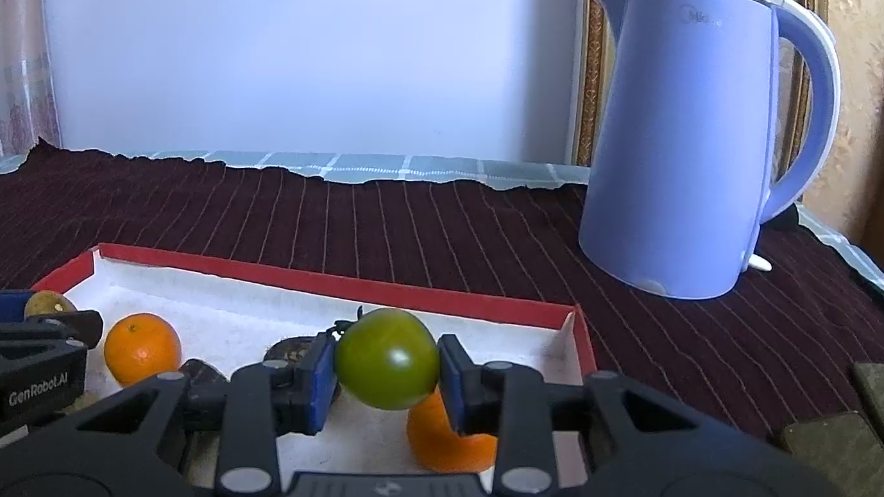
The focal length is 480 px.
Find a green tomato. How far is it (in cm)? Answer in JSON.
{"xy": [387, 358], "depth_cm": 12.7}
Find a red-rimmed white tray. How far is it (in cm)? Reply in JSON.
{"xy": [307, 277], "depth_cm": 26.7}
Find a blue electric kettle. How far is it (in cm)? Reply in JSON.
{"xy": [686, 140], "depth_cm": 27.8}
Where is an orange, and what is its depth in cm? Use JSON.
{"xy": [142, 347], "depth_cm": 21.1}
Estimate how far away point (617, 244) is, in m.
0.332
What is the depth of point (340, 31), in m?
0.780
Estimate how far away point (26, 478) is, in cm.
4.6
